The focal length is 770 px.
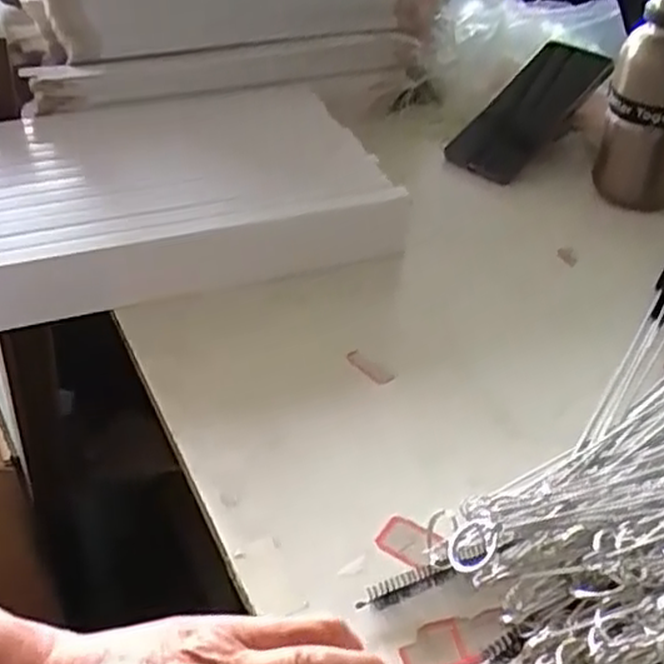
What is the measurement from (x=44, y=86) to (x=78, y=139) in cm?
6.8

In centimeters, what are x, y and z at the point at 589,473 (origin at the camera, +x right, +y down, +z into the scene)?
(12.4, 6.8, 37.9)

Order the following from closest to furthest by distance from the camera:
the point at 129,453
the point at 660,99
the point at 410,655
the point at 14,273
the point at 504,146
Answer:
the point at 410,655, the point at 14,273, the point at 660,99, the point at 504,146, the point at 129,453

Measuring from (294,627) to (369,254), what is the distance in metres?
0.31

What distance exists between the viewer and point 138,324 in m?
0.54

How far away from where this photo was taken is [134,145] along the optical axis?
2.549 feet

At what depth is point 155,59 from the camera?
711mm

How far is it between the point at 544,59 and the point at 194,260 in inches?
15.32

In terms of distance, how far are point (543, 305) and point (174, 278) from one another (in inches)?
10.44

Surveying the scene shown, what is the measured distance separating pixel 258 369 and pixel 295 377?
2.9 centimetres

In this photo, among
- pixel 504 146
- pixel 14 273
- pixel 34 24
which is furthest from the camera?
pixel 34 24

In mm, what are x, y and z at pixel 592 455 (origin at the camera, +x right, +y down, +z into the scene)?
(129, 61, 389)

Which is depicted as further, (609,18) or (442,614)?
(609,18)

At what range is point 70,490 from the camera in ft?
3.63

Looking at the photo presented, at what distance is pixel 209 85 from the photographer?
2.392 feet

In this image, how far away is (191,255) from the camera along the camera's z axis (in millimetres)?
527

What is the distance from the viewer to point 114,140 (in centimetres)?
75.8

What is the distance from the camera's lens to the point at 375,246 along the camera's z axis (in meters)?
0.56

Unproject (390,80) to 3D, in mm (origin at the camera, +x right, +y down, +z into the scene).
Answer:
(56, -241, 731)

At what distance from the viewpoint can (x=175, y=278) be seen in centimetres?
53.4

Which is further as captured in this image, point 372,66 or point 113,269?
point 372,66

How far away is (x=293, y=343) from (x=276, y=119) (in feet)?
1.07

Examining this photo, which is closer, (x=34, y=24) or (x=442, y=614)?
(x=442, y=614)
